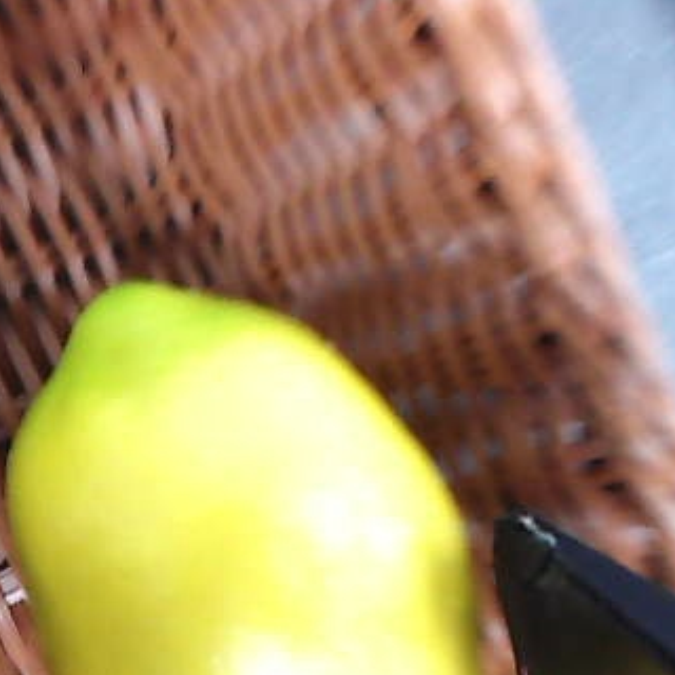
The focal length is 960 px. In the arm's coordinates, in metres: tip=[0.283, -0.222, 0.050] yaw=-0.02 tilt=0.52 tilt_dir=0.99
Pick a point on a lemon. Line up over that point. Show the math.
Lemon: pixel (245, 560)
Going straight down, the gripper lands at: (239, 542)
Offset right in the picture ~ -0.007 m
Offset up in the picture ~ 0.001 m
Picture right, in the arm's axes = (cos(yaw), sin(yaw)) = (cos(-0.02), sin(-0.02)) = (1.000, -0.020)
Picture up, in the arm's axes = (-sin(yaw), cos(yaw)) = (0.020, 1.000)
Move = offset right * picture right + offset up * picture up = -0.007 * (1.000, -0.020) + 0.001 * (0.020, 1.000) = (-0.007, 0.001) m
New position = tip + move = (0.283, -0.222) + (-0.007, 0.001) = (0.276, -0.221) m
Distance to move = sqrt((-0.007)**2 + 0.001**2) = 0.007 m
Lined up already (within 0.02 m)? 0.007 < 0.02, so yes
